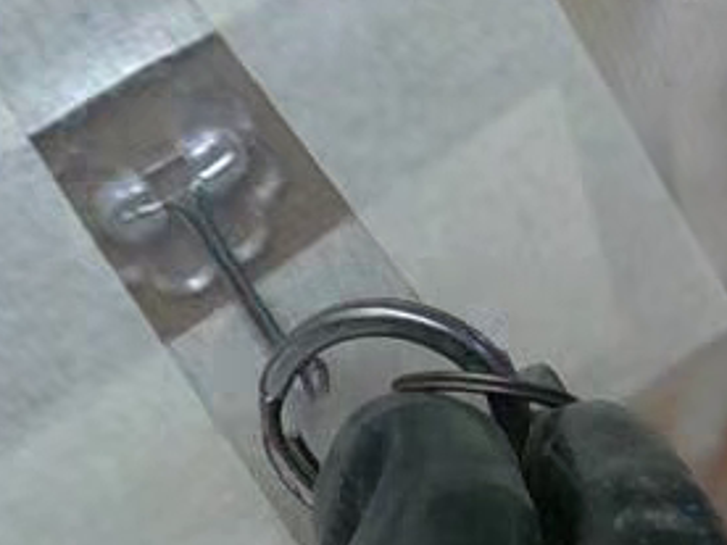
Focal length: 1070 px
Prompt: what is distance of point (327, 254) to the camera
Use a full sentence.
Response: Looking through the camera, point (327, 254) is about 118 mm away.

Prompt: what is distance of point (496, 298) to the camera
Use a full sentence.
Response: Looking through the camera, point (496, 298) is about 125 mm away.

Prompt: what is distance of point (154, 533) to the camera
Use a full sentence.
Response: Looking through the camera, point (154, 533) is about 116 mm away.

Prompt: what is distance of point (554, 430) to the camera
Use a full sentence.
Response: Looking through the camera, point (554, 430) is about 99 mm away.

